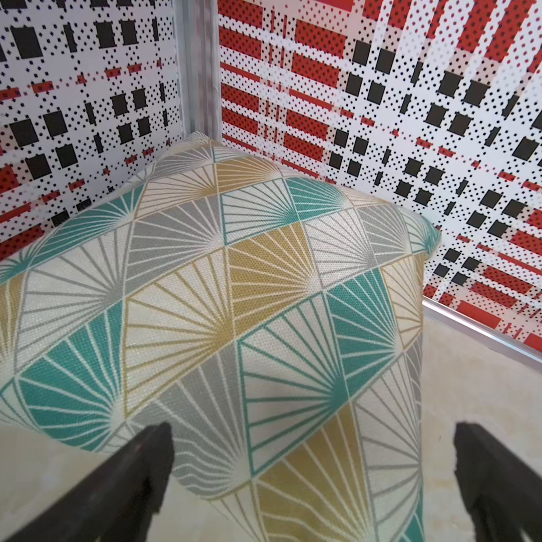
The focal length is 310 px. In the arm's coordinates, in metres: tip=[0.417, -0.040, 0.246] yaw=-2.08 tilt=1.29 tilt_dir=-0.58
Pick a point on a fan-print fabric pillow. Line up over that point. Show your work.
Fan-print fabric pillow: at (217, 306)
Where the gripper would land: (265, 519)
Gap right in the image ~ -0.048 m
Gap up in the image ~ 0.099 m
Image right, in the arm's axes = (cos(yaw), sin(yaw)) = (cos(-2.08), sin(-2.08)) = (-0.487, -0.873)
Image up, in the arm's axes = (-sin(yaw), cos(yaw)) = (0.873, -0.487)
Move = gap right * image right + gap up * image up = -0.048 * (-0.487, -0.873) + 0.099 * (0.873, -0.487) = (0.110, -0.006) m
New position = tip + move = (0.417, -0.040) + (0.110, -0.006) = (0.527, -0.046) m
Length of the move = sqrt(0.110**2 + (-0.006)**2) = 0.110 m
Lined up before the move (within 0.02 m)? 0.110 >= 0.02, so no
